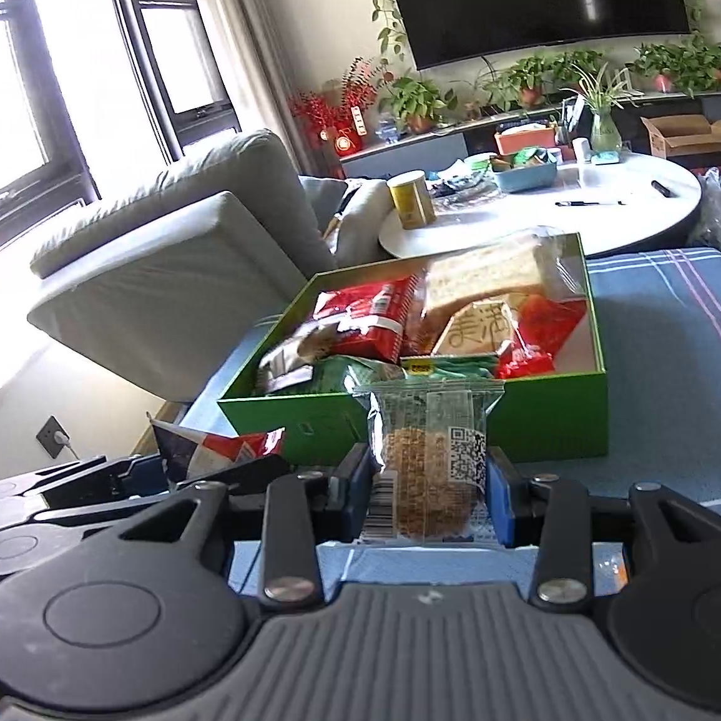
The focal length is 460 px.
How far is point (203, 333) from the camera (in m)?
0.708
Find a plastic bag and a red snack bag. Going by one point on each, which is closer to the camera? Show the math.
Plastic bag: at (426, 426), depth ≈ 12.5 cm
Red snack bag: at (371, 314), depth ≈ 36.9 cm
Comparison: 12.5 < 36.9
Closer to the camera: plastic bag
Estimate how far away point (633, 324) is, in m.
0.363
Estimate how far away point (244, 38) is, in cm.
178.0
